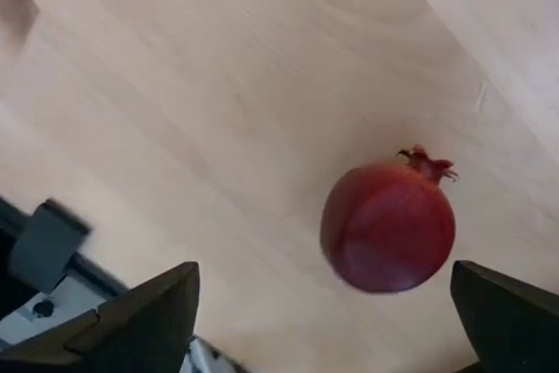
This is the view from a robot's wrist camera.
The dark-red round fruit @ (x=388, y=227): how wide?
roughly 4.4cm
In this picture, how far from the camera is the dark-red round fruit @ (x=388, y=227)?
roughly 12.0cm
